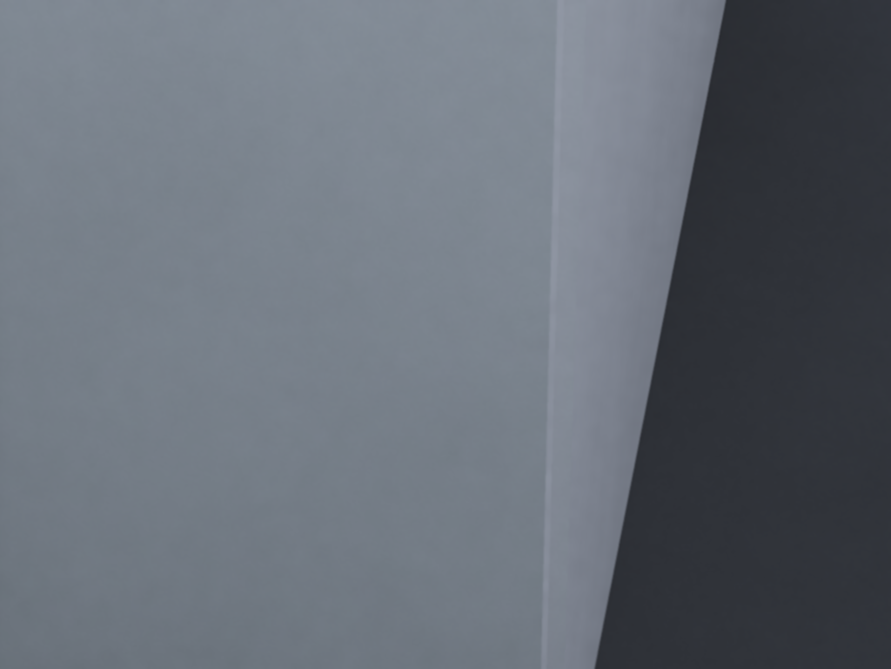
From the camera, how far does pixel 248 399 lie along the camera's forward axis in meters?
0.440

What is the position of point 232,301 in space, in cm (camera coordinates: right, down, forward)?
(-3.7, -0.6, 42.7)

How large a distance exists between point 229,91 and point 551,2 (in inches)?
2.25

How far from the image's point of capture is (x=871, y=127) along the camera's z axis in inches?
28.63

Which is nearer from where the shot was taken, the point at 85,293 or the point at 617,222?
the point at 85,293

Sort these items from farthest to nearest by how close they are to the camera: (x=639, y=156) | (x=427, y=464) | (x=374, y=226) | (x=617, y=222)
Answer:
(x=639, y=156) > (x=617, y=222) > (x=427, y=464) > (x=374, y=226)

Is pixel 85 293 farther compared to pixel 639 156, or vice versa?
pixel 639 156

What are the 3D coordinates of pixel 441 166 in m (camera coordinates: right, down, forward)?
(-0.001, -0.027, 0.401)

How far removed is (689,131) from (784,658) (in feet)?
0.587

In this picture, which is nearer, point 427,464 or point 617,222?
point 427,464

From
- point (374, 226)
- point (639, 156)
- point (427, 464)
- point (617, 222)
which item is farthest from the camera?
point (639, 156)

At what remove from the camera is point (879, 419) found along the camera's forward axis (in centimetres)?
62.1

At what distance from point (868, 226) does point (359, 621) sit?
0.270m

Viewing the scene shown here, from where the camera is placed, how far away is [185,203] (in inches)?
16.38

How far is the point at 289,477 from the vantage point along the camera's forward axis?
45.0 centimetres

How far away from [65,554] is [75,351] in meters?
0.052

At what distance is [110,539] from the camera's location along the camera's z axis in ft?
1.539

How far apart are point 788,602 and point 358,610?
140 millimetres

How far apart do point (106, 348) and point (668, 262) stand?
0.245m

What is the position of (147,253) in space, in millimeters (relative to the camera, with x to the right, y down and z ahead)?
(-52, -14, 424)

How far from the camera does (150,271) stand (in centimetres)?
42.7

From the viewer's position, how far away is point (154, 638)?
19.04 inches

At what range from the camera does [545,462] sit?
43.6 cm
